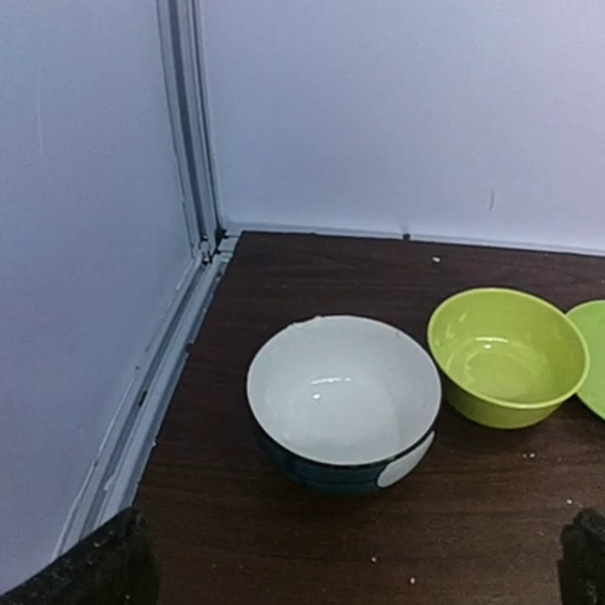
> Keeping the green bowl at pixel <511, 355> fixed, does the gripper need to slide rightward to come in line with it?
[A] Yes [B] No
[A] Yes
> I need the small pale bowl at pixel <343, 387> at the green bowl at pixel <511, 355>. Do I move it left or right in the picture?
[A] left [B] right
[B] right
